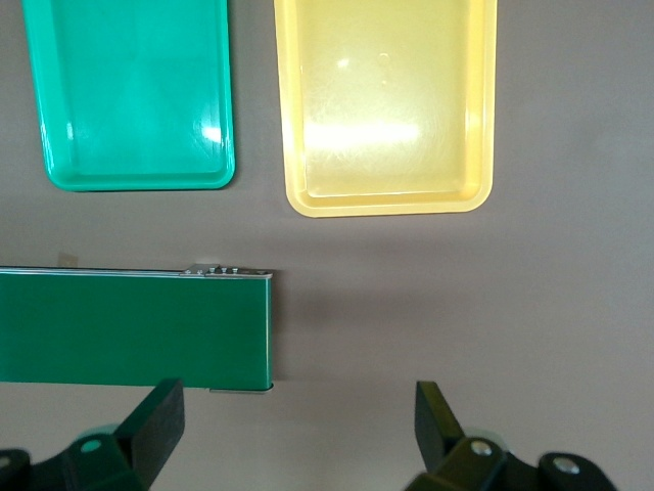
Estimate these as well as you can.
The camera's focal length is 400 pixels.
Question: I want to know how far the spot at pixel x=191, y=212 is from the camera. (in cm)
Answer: Estimated at 54.5 cm.

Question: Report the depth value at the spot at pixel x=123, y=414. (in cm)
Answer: That's 59.6 cm.

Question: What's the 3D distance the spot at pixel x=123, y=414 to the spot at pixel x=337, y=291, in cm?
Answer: approx 38.0 cm

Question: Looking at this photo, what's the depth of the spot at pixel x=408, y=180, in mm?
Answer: 530 mm, roughly.

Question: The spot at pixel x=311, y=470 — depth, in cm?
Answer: Estimated at 60.9 cm.

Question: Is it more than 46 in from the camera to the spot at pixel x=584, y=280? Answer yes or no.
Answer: No

